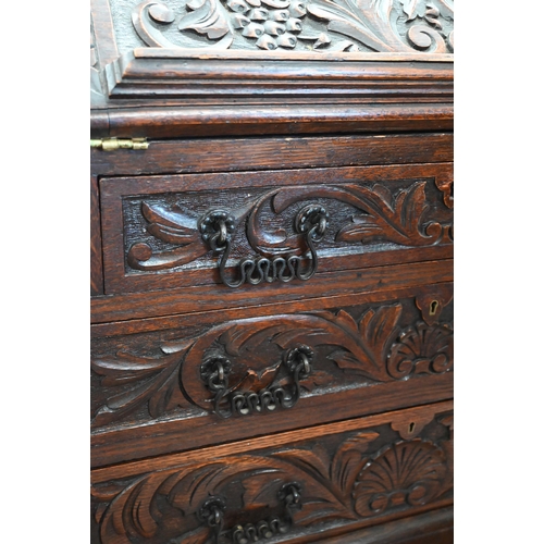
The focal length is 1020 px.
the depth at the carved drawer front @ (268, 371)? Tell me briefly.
Looks like 105.8 centimeters.
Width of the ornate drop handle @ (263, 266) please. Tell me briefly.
10.5 centimeters, roughly.
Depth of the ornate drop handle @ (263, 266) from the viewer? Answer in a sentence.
I'd say 102.7 centimeters.
